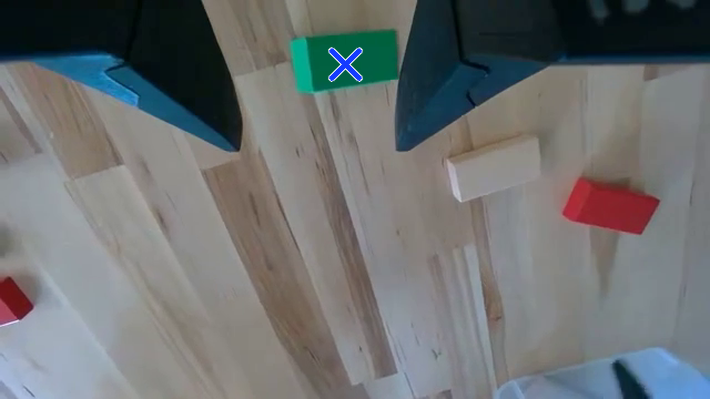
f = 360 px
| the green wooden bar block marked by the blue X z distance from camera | 211 millimetres |
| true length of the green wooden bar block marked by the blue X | 64 millimetres |
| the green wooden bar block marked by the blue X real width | 31 millimetres |
